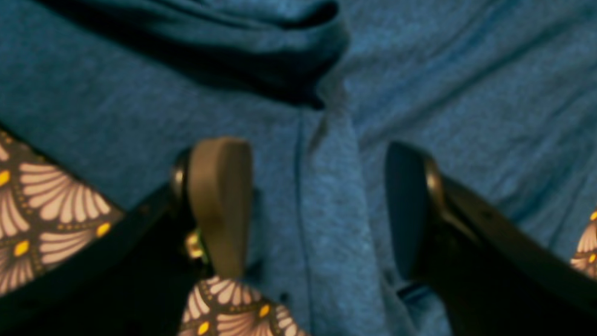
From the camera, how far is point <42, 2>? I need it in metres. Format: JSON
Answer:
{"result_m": 0.123}
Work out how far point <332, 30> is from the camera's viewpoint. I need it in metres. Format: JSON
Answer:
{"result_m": 0.130}
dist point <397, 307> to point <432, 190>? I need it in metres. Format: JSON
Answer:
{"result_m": 0.105}
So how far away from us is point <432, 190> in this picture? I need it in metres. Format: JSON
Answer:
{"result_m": 0.080}
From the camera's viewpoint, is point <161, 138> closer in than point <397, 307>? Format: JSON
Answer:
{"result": true}
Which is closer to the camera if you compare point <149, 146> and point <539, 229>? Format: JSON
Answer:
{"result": "point <149, 146>"}
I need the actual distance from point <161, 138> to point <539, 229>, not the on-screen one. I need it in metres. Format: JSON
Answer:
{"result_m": 0.204}
